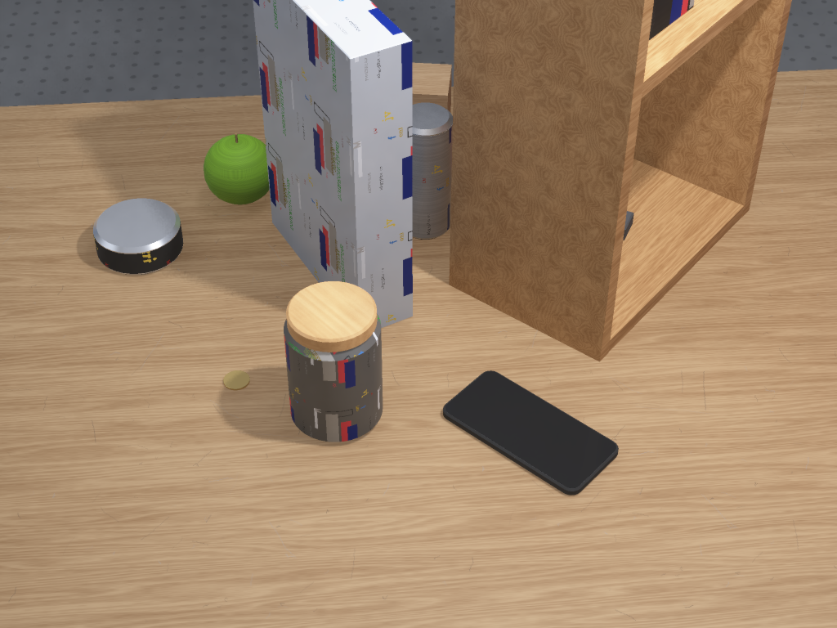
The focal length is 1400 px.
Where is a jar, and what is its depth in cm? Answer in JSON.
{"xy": [333, 361], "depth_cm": 113.6}
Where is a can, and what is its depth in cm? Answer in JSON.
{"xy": [138, 236], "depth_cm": 135.8}
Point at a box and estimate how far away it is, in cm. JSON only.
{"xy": [341, 142], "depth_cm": 118.2}
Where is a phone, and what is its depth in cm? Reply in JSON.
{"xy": [531, 432], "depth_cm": 120.6}
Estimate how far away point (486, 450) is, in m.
1.201
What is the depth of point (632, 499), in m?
1.162
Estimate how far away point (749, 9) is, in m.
1.299
